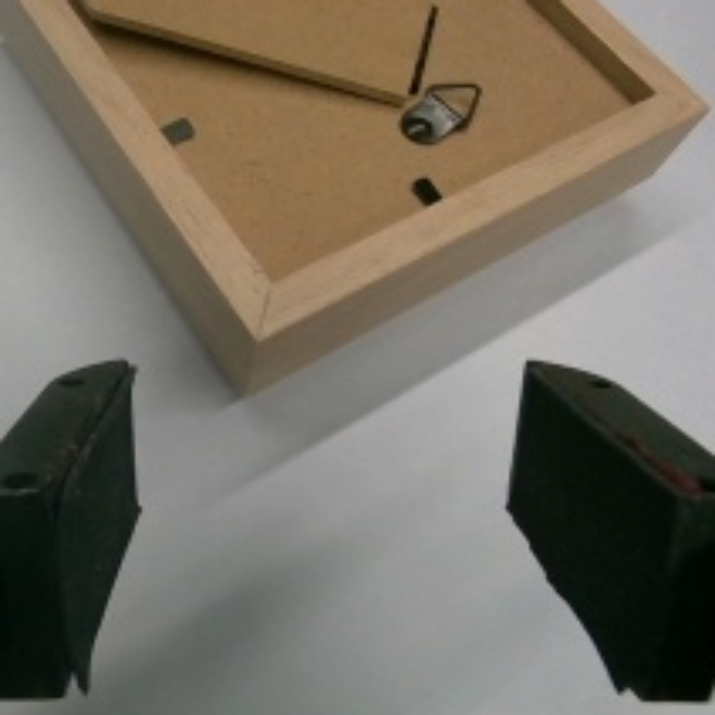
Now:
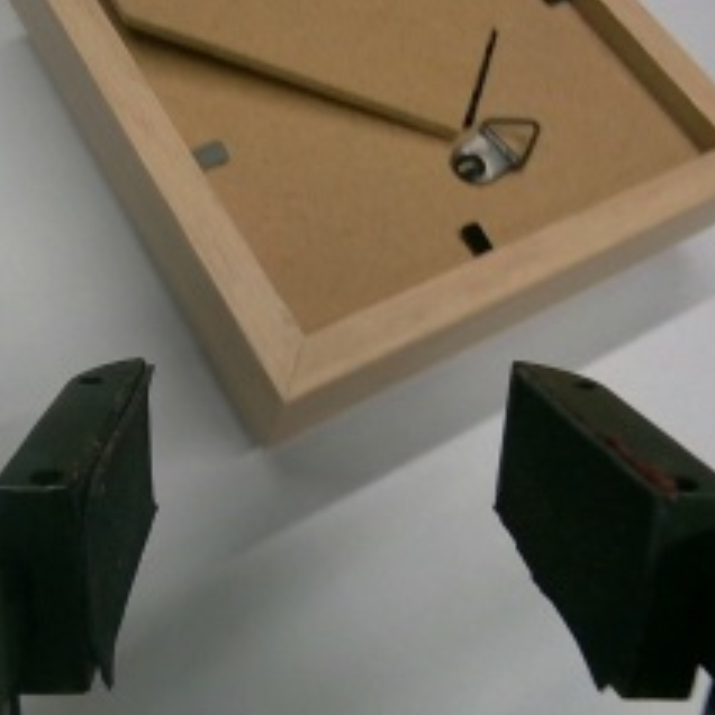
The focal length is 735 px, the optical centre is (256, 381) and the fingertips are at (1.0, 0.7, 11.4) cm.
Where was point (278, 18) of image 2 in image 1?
[233, 5]
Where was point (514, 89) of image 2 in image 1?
[456, 58]
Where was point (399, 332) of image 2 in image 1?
[360, 275]
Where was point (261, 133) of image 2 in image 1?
[223, 109]
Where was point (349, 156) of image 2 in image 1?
[306, 126]
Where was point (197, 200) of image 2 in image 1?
[168, 171]
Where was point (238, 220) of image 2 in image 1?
[207, 187]
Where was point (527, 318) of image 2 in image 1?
[485, 267]
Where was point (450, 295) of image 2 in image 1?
[404, 240]
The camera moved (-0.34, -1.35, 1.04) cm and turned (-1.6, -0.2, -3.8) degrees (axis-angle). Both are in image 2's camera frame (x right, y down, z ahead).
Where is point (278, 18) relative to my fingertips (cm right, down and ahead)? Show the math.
Match in image 1: (233, 5)
Lens distortion: small
Corrected for the turn = (233, 5) rotated by (1.6, 0.2, 3.8) degrees = (261, -22)
Disparity in y = -22 - 18 = -40 px
Pixels from centre = -22 - 381 = -403 px
Depth = (focal length * move down - pixels from centre * move ahead) / disparity = (735 * (-1.35) - (-403) * 1.04) / (-40) = (-992.25 - (-419.12)) / (-40) = -573.13 / (-40) = 14.3 cm
Right of the camera = (x - centre x) * depth / focal length = (278 - 256) * 14.3 / 735 = 0.4 cm
Down from the camera = (y - centre y) * depth / focal length = (18 - 381) * 14.3 / 735 = -7.1 cm
Offset = (right, down, depth) - fingertips = (0.4, -7.1, 14.3) - (1.0, 0.7, 11.4) = (-0.6, -7.8, 2.9) cm
Between the fingers? no
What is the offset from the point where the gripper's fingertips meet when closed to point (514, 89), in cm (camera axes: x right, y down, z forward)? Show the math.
Match in image 1: (456, 58)
Lens distortion: small
Corrected for the turn = (456, 58) rotated by (1.6, 0.2, 3.8) degrees = (483, 47)
Disparity in y = 47 - 89 = -42 px
Pixels from centre = 47 - 381 = -334 px
Depth = (focal length * move down - pixels from centre * move ahead) / disparity = (735 * (-1.35) - (-334) * 1.04) / (-42) = (-992.25 - (-347.36)) / (-42) = -644.89 / (-42) = 15.4 cm
Right of the camera = (x - centre x) * depth / focal length = (514 - 256) * 15.4 / 735 = 5.4 cm
Down from the camera = (y - centre y) * depth / focal length = (89 - 381) * 15.4 / 735 = -6.1 cm
Offset = (right, down, depth) - fingertips = (5.4, -6.1, 15.4) - (1.0, 0.7, 11.4) = (4.4, -6.8, 4.0) cm
Between the fingers? no
